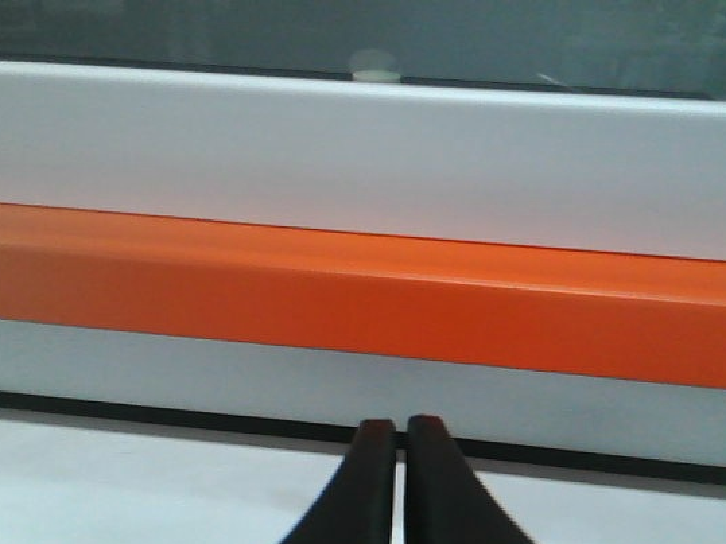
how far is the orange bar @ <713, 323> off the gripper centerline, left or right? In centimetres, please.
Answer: About 7.4 centimetres right, I think.
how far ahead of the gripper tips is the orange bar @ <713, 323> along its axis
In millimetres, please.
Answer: Looks like 46 millimetres.
